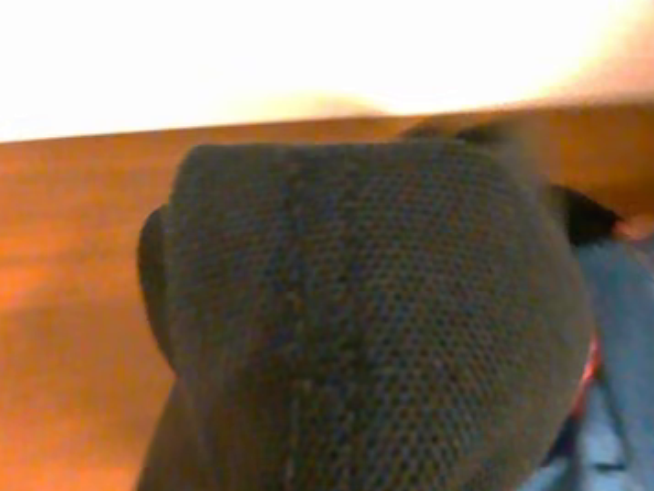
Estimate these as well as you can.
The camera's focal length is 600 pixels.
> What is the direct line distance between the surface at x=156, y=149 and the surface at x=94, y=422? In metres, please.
approx 0.229 m
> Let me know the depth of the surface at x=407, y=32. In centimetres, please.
Maybe 45.0 cm.
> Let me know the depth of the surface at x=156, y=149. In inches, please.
Approximately 20.0 in.
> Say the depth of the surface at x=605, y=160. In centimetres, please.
Around 55.9 cm.
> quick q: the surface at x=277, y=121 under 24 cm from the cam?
No.
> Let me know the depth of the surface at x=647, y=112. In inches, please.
Close to 23.0 in.
